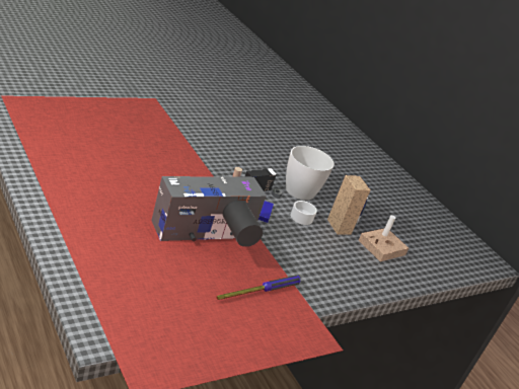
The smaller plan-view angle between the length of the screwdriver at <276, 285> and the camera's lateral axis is 33°.
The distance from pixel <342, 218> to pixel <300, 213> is 7.0 cm.
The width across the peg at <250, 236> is 4.1 cm.
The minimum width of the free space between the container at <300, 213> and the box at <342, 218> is 2.8 cm.
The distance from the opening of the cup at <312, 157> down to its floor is 7.0 cm.
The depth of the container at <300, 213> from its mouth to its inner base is 1.6 cm.
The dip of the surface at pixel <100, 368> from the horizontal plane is 89°.
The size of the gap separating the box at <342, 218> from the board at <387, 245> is 1.7 cm.
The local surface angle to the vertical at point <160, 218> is 1°.
